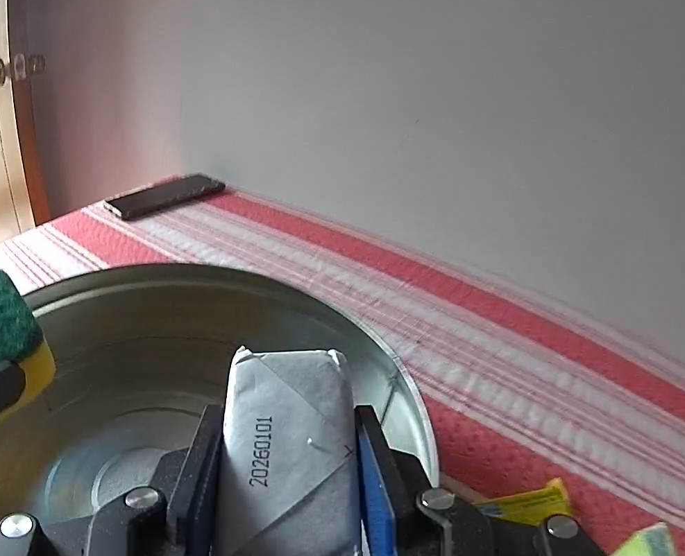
farthest of the spot at (522,145) and the grey wrapped packet at (292,466): the spot at (522,145)
farther of the spot at (582,20) and the spot at (139,461): the spot at (582,20)
est. distance the grey wrapped packet at (292,466) to the spot at (597,32): 400 mm
